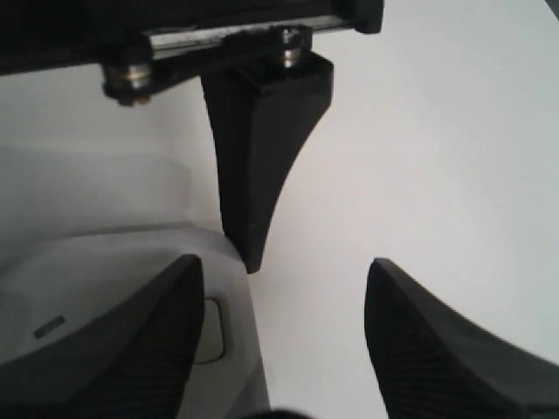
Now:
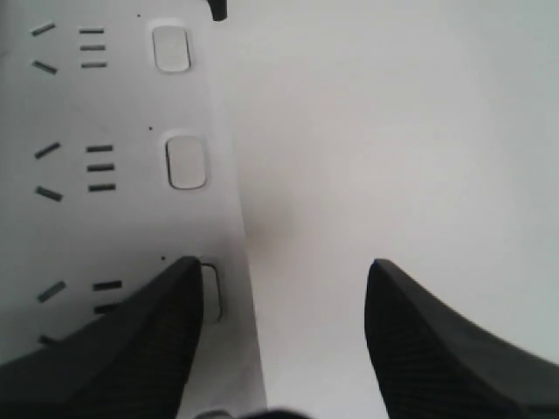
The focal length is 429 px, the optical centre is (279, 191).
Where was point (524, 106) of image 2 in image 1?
out of view
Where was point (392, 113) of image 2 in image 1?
hidden
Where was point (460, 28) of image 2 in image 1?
[504, 243]
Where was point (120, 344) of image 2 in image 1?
on the gripper
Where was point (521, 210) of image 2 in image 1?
out of view
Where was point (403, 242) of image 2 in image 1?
out of view
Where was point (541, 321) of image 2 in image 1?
out of view
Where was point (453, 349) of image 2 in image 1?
on the gripper
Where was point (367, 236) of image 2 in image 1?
out of view
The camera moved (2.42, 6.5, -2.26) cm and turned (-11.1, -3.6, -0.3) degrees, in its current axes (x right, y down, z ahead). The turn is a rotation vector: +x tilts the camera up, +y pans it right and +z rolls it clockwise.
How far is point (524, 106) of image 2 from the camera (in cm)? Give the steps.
Match in image 1: out of view, so can't triangulate
Depth by eye ≈ 20.4 cm
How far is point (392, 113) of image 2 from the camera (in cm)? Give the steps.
Match in image 1: hidden, so can't triangulate
Depth by eye ≈ 18.9 cm
